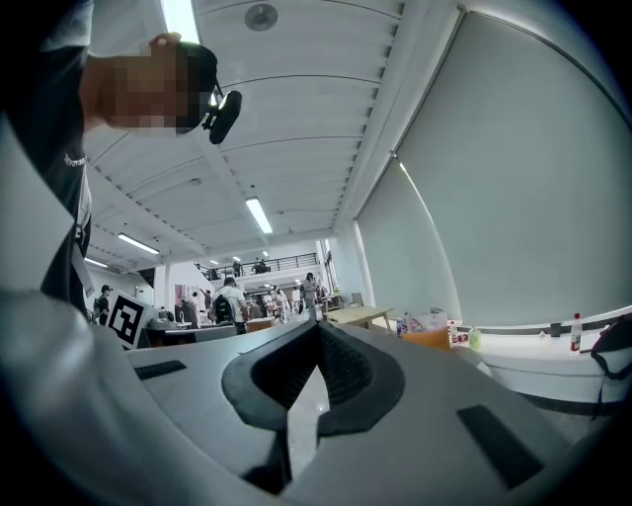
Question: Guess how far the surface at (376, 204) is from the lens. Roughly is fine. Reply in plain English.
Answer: Estimated at 228 cm.

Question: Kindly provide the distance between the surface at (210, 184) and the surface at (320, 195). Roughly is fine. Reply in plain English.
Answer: My estimate is 190 cm.

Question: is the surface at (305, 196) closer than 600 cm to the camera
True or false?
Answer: True.

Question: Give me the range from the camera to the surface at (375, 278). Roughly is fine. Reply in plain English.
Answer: Close to 269 cm.

